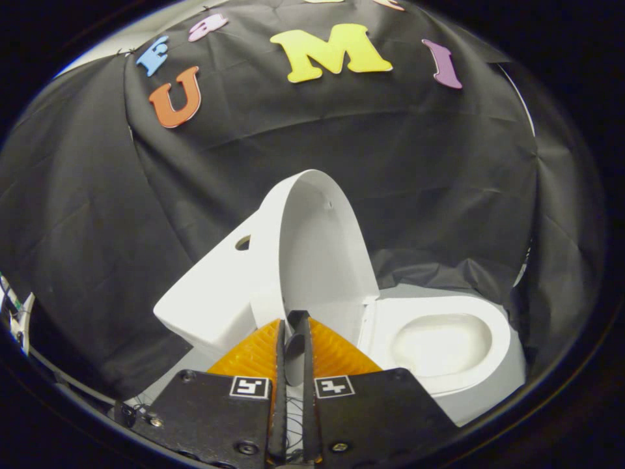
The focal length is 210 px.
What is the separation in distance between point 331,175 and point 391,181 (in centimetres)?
27.3

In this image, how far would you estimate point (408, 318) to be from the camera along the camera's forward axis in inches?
17.88

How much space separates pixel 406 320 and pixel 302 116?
89.5cm

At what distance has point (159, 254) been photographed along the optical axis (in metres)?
0.961

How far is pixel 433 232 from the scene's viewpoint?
0.995 metres

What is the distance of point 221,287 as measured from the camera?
0.707 feet

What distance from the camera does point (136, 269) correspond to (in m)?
0.830

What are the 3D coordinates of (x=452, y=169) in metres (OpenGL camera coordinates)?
(0.675, 0.355, -0.791)

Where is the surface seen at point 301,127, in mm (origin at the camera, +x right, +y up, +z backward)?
(-36, 510, -764)

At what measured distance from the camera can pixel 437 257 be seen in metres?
1.070

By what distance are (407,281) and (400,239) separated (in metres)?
0.367

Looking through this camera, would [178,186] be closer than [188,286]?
No

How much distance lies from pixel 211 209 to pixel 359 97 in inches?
36.83

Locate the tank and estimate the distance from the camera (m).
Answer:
(213, 293), 0.207 m

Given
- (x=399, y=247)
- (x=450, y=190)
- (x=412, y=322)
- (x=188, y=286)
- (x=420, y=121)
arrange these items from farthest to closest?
(x=399, y=247)
(x=450, y=190)
(x=420, y=121)
(x=412, y=322)
(x=188, y=286)

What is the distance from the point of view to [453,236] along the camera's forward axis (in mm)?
964

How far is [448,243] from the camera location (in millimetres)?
997

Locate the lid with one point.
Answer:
[323,254]

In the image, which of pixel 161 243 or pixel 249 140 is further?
pixel 161 243
